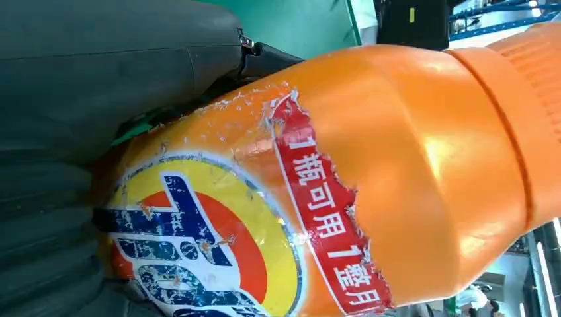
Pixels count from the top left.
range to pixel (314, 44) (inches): 22.7
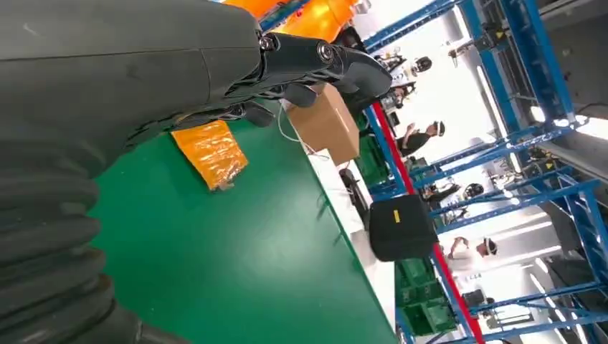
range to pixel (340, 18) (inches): 19.0
